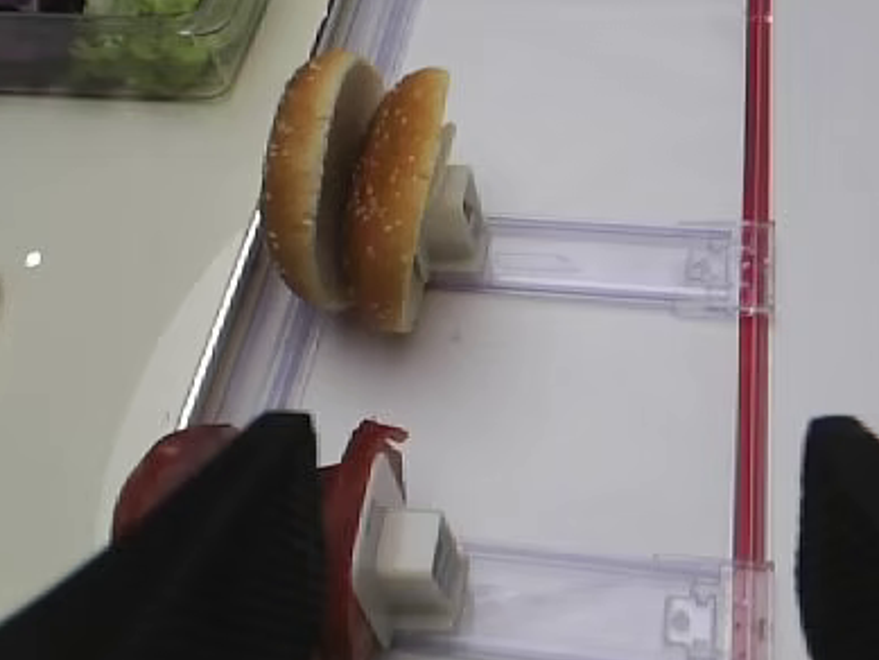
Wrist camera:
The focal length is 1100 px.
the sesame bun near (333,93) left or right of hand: left
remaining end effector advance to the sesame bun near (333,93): 23.8 cm
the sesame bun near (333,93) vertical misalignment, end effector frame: down: 2.5 cm
